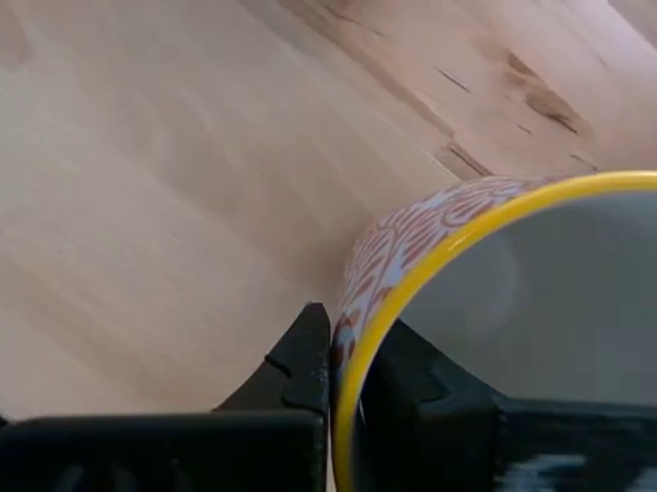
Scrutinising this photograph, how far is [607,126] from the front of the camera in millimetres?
226

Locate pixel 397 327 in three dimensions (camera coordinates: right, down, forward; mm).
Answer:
(14, 16, 89)

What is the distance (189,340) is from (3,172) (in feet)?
0.32

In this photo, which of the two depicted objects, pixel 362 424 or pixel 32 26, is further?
pixel 32 26

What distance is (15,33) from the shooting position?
0.15 metres

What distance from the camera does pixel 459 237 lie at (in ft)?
0.23

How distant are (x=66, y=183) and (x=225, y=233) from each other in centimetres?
6.5

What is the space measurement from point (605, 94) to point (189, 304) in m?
0.22

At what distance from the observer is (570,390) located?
0.13 metres

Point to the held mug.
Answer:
[441, 280]

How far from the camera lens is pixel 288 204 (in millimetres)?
176

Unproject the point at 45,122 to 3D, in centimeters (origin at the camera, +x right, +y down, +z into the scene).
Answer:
(-10.8, -4.7, 16.2)

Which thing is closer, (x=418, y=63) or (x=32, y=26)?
(x=32, y=26)

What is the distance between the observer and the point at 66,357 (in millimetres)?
180

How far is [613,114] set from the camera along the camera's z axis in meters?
0.23

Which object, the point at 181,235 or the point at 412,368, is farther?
the point at 181,235

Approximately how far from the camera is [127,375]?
0.602ft

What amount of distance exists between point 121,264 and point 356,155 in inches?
4.09
